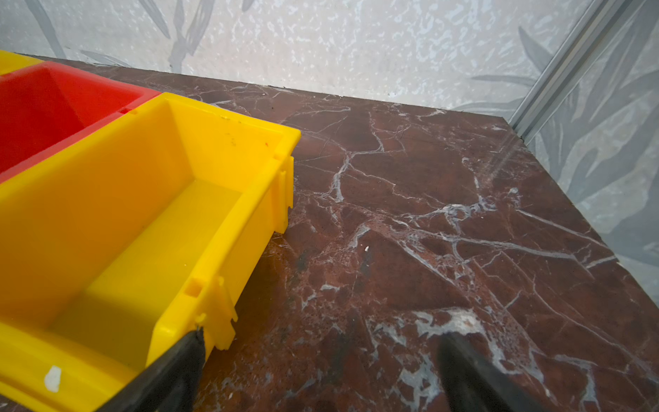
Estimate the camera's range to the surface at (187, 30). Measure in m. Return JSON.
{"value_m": 0.365}

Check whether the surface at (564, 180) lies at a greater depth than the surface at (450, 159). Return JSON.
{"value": true}

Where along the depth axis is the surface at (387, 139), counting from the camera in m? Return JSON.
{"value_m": 0.329}

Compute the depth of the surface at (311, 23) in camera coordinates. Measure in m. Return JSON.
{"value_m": 0.354}

